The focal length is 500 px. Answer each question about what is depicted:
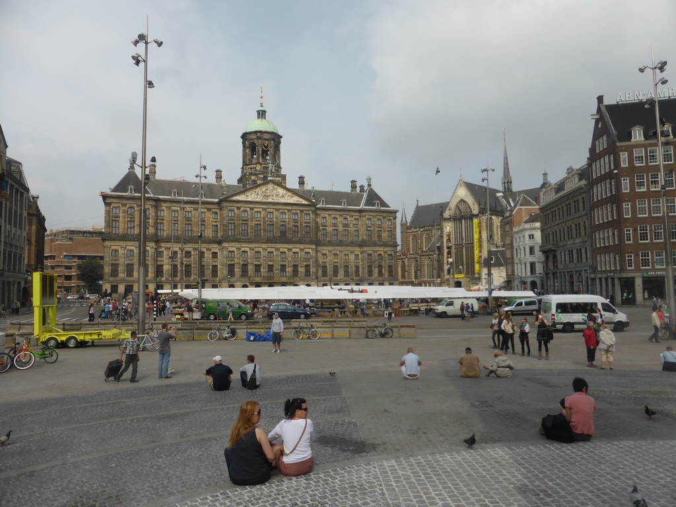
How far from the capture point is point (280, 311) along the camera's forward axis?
131 feet

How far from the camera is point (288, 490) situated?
6395mm

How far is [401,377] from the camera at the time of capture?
14.3 metres

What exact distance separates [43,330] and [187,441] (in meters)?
16.1

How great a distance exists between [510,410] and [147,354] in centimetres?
1566

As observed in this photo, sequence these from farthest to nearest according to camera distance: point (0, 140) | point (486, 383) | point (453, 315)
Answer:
point (0, 140) > point (453, 315) > point (486, 383)

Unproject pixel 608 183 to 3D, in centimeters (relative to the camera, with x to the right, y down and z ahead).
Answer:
(2846, -731, 5228)

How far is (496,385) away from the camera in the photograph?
1304 centimetres

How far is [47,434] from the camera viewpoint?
9.02 metres

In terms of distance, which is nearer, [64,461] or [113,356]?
[64,461]

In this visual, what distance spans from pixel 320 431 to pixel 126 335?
1697 centimetres

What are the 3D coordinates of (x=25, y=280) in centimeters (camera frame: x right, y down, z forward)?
(-4410, 377, 7025)

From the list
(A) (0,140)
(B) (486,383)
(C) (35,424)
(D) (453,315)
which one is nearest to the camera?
(C) (35,424)

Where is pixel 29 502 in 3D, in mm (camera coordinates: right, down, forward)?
(-3814, 3079, 6152)

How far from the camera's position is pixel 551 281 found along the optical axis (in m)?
71.9

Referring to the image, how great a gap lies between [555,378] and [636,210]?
143 feet

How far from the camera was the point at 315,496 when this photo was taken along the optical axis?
20.4 ft

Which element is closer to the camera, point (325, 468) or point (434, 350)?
point (325, 468)

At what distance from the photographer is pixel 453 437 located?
860cm

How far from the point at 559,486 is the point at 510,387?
653 centimetres

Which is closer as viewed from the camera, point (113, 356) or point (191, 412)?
point (191, 412)

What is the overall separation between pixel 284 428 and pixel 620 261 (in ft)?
173

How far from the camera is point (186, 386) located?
528 inches
